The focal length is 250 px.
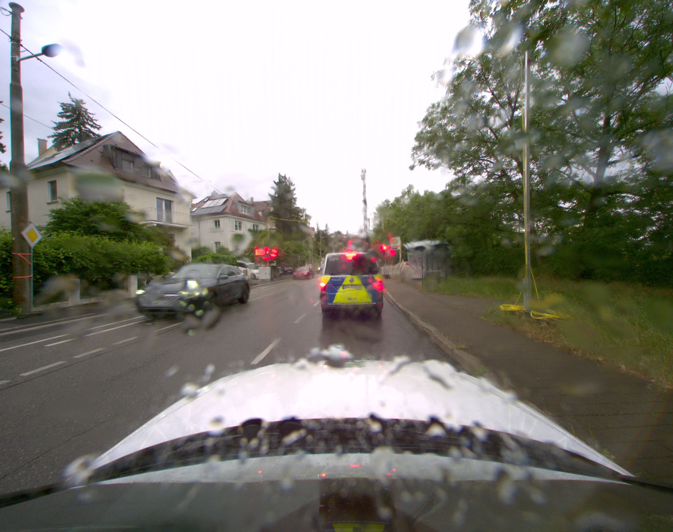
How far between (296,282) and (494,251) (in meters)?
15.4

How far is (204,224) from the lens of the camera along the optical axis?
35.6 m

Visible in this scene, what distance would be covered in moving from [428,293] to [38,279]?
14.7 metres

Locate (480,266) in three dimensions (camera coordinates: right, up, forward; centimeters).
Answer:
(940, -13, 1697)

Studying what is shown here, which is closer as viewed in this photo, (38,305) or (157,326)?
(157,326)

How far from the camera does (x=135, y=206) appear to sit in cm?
2006

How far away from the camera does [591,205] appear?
38.6 ft

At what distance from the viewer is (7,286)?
24.6ft

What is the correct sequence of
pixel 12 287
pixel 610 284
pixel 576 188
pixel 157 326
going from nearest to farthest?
pixel 157 326
pixel 12 287
pixel 610 284
pixel 576 188

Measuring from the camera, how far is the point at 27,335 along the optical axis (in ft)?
19.0

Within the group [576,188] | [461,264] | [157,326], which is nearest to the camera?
[157,326]

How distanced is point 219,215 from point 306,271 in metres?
16.4

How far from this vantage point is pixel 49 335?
19.2ft

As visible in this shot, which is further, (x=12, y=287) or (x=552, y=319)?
(x=12, y=287)

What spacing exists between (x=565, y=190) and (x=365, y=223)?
45973 millimetres

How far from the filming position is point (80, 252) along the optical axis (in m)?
9.59

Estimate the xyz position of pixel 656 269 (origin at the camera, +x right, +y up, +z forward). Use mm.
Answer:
(12043, -188, 9621)

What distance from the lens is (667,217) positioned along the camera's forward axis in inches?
332

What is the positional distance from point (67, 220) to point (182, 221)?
419 inches

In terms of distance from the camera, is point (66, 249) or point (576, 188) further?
point (576, 188)

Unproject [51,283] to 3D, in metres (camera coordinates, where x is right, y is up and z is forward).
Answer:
(-10.09, -0.64, 8.76)

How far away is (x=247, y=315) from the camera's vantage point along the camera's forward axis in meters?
7.95

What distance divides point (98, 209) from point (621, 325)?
20415mm
